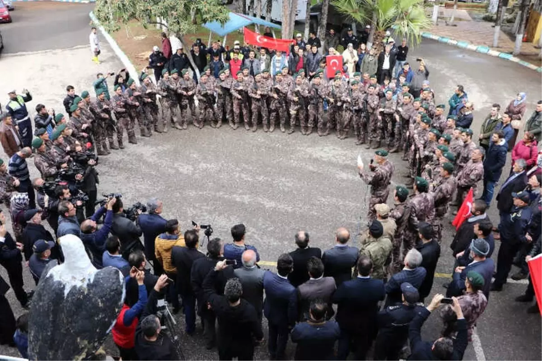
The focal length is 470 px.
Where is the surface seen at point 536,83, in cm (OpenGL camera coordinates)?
(889, 323, -1581)

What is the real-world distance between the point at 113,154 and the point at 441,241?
7.60 metres

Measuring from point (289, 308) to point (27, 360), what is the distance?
2.57m

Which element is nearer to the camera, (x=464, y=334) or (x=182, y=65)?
(x=464, y=334)

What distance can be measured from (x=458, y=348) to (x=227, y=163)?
7.15 metres

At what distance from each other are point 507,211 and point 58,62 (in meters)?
16.4

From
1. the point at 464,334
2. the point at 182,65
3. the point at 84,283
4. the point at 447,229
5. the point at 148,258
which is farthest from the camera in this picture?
the point at 182,65

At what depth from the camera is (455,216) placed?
8.88 metres

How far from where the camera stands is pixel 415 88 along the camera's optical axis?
43.1ft

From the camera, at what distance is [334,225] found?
8.70m

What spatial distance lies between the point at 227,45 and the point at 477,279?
16744mm

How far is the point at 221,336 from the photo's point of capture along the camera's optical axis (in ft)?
16.6

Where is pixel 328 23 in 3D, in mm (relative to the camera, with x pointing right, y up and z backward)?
(2401, 6596, -19844)

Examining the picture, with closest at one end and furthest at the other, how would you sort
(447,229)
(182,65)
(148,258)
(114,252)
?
(114,252), (148,258), (447,229), (182,65)

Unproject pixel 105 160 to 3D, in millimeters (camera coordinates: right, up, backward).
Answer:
(-3835, 456, -10969)

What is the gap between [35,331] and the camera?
2855 millimetres

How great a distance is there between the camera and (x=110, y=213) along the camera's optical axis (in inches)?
251

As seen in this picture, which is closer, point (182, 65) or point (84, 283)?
point (84, 283)

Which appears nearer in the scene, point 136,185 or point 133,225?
point 133,225

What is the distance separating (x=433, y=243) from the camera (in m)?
6.01

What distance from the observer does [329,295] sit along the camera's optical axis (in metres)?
5.20

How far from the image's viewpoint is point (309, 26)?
2036cm

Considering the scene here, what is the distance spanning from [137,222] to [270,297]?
89.5 inches
